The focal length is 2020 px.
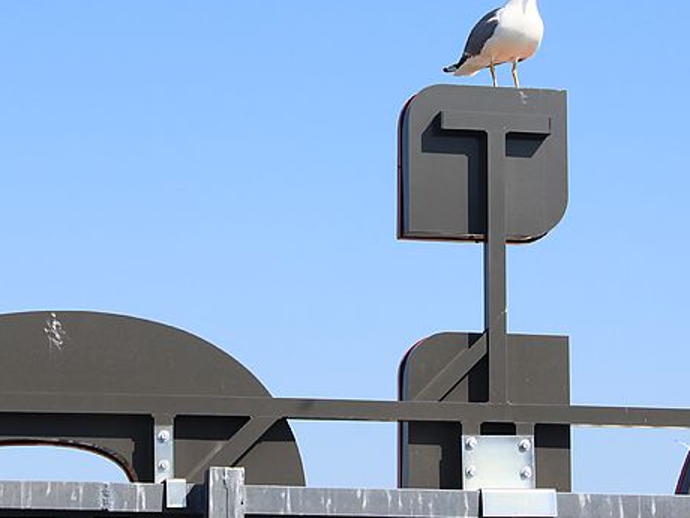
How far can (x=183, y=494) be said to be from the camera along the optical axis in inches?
435

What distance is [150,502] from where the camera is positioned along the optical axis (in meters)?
11.0

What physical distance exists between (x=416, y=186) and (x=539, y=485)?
6.19 ft

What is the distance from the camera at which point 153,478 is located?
36.8 ft

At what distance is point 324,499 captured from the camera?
11061mm

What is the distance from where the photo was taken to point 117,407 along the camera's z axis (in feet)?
37.0

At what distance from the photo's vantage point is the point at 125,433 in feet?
37.2

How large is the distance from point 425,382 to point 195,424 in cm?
134

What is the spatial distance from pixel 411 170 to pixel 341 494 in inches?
80.5

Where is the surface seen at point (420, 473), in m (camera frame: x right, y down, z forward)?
(0.43, 1.22, 11.52)

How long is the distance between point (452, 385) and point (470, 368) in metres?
0.14

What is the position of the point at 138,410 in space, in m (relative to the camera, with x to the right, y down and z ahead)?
(-1.14, 0.84, 11.28)

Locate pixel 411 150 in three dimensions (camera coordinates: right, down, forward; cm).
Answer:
(40, -64, 1196)

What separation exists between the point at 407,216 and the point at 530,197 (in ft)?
2.57

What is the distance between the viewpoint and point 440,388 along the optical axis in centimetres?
1169

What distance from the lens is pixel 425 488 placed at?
11.4 meters

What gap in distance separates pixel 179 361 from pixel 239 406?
43cm

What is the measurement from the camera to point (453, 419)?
11503mm
